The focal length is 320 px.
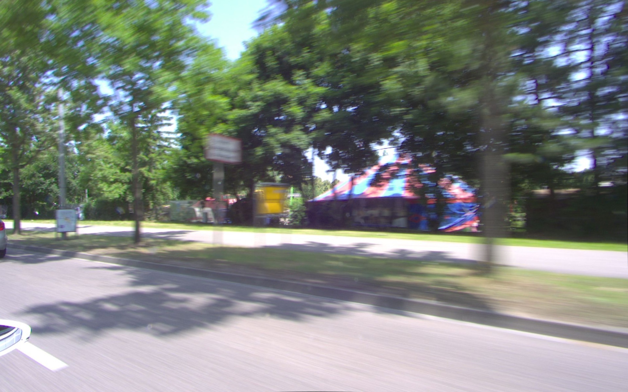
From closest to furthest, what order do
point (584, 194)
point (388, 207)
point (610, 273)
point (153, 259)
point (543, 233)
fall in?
point (610, 273), point (153, 259), point (584, 194), point (543, 233), point (388, 207)

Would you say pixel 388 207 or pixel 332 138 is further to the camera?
pixel 388 207

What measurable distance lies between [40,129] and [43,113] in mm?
2816

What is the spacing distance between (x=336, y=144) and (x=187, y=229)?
27.6 ft

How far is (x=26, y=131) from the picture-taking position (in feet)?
48.7

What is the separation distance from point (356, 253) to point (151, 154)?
88.7ft

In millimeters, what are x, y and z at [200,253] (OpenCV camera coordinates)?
(-2922, 1282, 8260)

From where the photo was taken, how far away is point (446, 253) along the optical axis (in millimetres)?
8074

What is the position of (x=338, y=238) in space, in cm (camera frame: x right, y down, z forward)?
(82, 120, 1097)

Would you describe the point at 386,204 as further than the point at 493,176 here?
Yes

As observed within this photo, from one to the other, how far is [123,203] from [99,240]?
2262 centimetres

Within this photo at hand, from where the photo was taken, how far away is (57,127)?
14.5 metres

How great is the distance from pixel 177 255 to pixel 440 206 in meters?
11.9

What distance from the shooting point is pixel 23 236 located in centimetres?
1448

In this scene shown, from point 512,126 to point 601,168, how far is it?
3565 mm

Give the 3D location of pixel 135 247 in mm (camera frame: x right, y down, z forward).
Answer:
(-5457, 1349, 9801)

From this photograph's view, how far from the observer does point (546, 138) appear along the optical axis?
1378cm

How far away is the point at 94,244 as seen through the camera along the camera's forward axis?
35.4ft

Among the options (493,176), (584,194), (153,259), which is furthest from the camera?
(584,194)

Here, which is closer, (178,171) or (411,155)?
(411,155)

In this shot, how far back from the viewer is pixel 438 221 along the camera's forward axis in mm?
17706

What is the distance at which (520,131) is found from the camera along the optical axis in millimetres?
14051

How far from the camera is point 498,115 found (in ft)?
16.6
